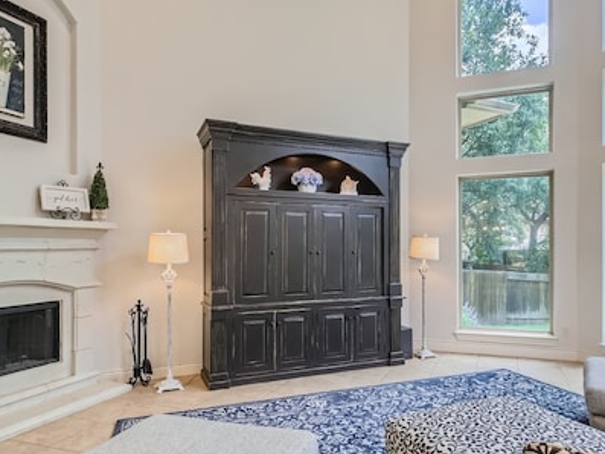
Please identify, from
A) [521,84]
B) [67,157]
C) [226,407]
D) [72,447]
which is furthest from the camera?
[521,84]

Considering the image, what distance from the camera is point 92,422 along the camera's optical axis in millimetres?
3548

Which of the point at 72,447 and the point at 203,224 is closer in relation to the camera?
the point at 72,447

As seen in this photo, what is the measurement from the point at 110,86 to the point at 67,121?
1.77 ft

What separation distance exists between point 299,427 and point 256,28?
416 centimetres

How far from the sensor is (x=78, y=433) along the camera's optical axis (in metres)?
3.34

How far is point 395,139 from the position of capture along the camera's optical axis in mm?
5735

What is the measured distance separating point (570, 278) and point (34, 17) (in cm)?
586

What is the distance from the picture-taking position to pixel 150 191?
472 centimetres

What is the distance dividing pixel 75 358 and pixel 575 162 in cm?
549

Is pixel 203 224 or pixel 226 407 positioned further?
pixel 203 224

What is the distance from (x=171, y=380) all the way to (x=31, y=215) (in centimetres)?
187

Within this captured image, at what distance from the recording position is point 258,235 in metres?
4.53

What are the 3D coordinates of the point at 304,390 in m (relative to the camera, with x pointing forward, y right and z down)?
(4.12, 0.03, 1.50)

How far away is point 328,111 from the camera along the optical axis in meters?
5.46

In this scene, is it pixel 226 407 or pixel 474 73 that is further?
pixel 474 73

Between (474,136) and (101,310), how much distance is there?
460 cm

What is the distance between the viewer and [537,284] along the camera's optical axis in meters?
5.17

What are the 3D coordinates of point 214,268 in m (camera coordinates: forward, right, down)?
(4.33, -0.81, 0.40)

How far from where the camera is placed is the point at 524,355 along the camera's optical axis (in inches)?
201

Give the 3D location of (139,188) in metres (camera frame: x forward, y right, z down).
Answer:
(4.68, -1.59, -0.38)

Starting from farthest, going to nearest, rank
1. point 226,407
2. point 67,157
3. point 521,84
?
point 521,84 → point 67,157 → point 226,407

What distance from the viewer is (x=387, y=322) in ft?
16.4
